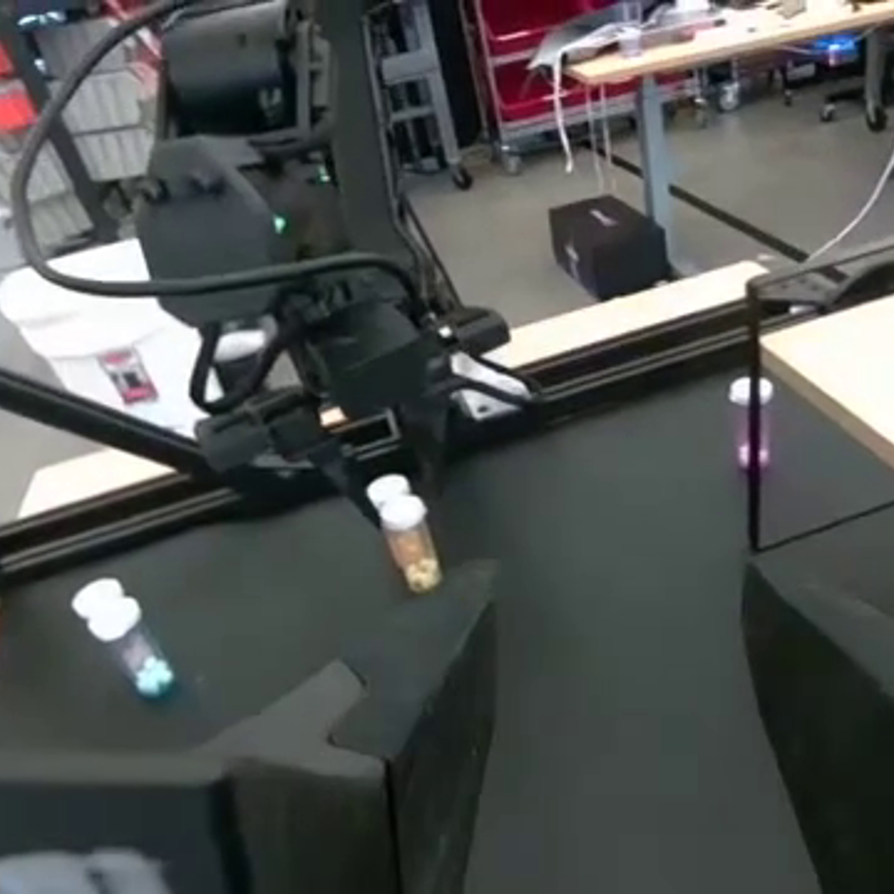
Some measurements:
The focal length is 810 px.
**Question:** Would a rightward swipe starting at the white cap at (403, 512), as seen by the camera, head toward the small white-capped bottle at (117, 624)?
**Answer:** no

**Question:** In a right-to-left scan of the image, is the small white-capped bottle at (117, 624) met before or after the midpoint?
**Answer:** after

